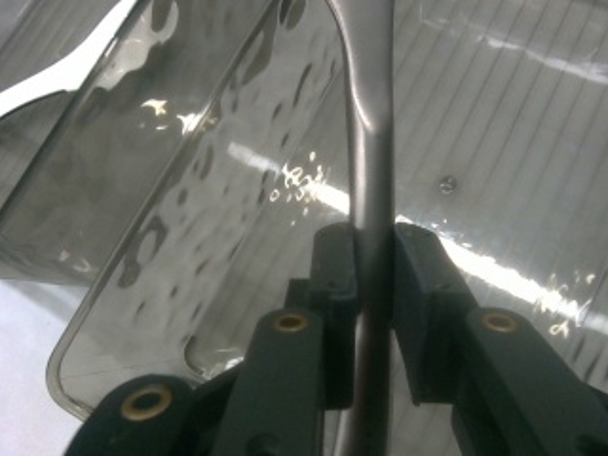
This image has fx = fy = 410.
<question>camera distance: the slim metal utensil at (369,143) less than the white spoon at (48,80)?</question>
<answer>Yes</answer>
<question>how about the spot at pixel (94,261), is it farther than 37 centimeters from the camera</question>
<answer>No</answer>
